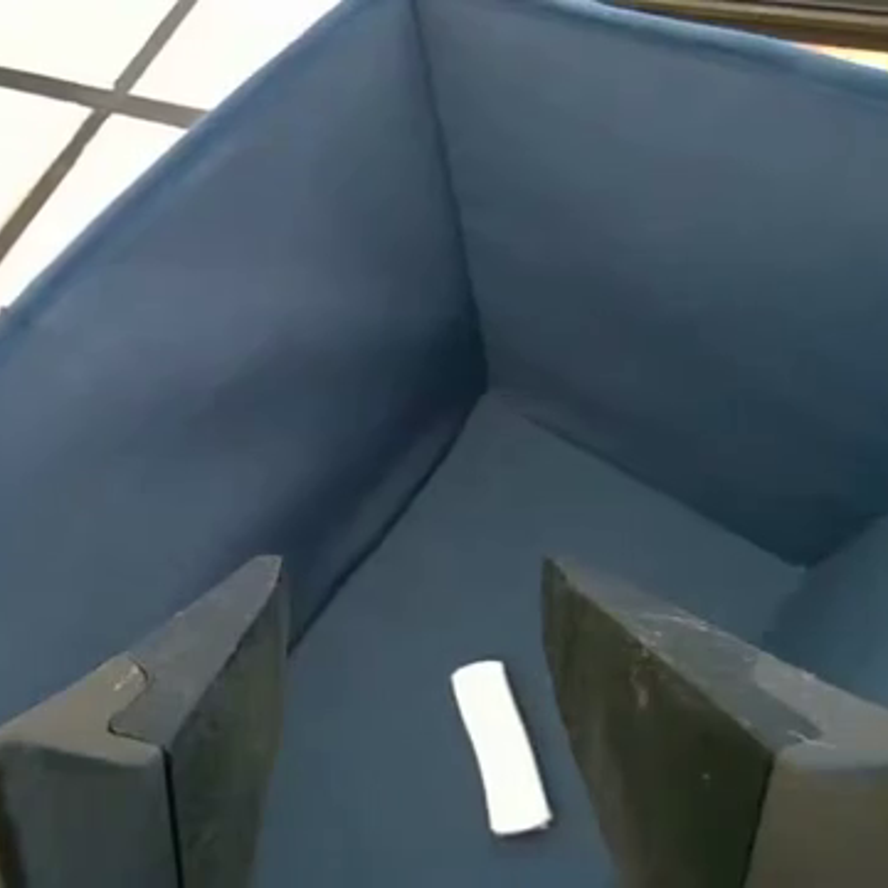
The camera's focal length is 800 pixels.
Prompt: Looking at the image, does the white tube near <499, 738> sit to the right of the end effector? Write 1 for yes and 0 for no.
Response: 1

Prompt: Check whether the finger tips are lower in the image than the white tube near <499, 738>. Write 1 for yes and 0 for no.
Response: 0

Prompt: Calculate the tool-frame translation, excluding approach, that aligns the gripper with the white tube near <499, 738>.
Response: right by 2.5 in, down by 8.2 in

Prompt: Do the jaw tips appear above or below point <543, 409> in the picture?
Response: below

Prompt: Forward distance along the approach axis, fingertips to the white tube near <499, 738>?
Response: 8.7 in

